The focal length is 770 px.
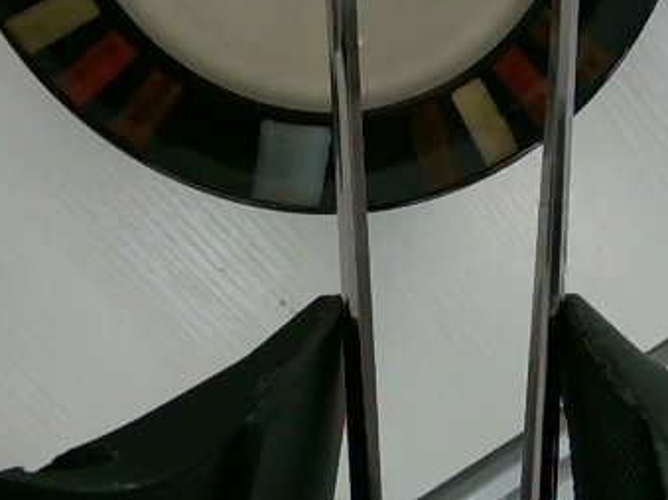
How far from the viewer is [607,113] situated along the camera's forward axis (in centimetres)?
26.1

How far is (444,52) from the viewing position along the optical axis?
25.0cm

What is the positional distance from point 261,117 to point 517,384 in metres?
0.146

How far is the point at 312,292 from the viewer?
0.301m

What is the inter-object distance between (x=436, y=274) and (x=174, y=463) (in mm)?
223

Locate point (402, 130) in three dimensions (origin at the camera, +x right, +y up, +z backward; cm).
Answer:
(2.3, 4.0, -25.5)

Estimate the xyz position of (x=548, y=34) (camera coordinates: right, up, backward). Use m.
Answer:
(0.068, 0.069, -0.237)

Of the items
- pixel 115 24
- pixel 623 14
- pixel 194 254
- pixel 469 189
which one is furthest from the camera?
pixel 194 254

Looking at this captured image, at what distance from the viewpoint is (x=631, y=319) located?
28.8 cm

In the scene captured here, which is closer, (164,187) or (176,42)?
(176,42)

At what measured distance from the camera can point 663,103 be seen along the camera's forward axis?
0.843 ft

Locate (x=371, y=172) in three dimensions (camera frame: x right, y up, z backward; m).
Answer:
(0.013, 0.026, -0.257)

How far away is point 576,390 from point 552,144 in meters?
0.141

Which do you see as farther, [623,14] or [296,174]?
[296,174]

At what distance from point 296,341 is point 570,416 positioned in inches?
2.00

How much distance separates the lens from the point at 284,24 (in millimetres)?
255

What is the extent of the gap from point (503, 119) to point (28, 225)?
181 millimetres

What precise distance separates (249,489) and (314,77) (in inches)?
7.61

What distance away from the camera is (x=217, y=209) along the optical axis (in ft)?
0.961

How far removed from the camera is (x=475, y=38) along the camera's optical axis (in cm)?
24.6

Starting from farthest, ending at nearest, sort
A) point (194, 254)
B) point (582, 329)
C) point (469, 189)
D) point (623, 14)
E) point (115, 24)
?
1. point (194, 254)
2. point (469, 189)
3. point (115, 24)
4. point (623, 14)
5. point (582, 329)

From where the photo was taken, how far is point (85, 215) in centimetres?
30.0

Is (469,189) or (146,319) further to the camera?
(146,319)
